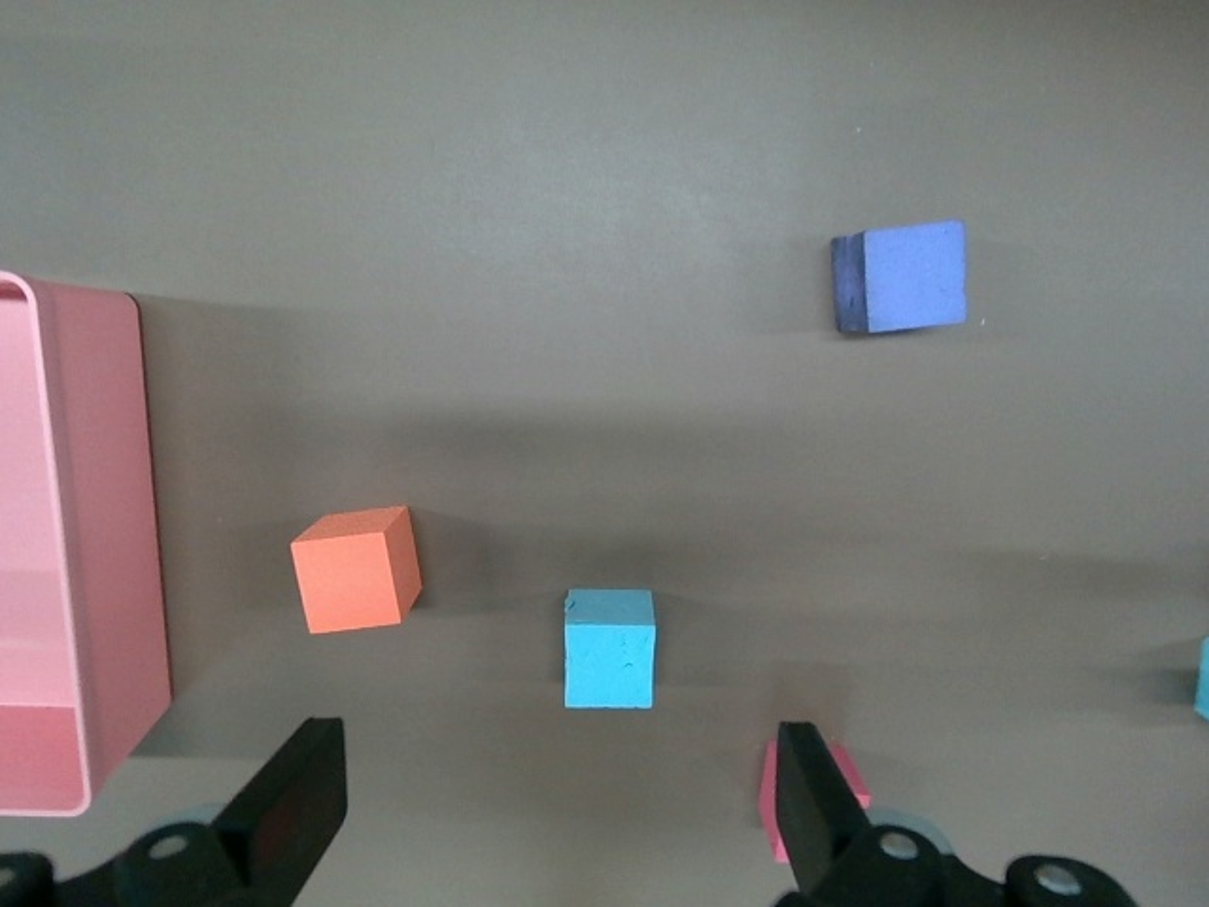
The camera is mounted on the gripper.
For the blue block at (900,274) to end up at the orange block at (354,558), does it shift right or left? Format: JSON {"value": "left"}
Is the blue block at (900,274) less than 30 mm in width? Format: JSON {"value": false}
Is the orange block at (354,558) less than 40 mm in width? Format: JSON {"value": false}
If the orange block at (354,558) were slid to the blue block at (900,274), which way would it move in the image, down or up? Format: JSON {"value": "up"}
